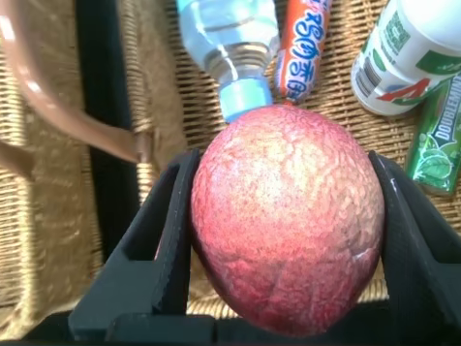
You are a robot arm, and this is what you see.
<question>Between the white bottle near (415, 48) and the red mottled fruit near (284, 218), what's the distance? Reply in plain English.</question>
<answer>Approximately 10.2 cm.</answer>
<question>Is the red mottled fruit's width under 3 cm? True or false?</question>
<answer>false</answer>
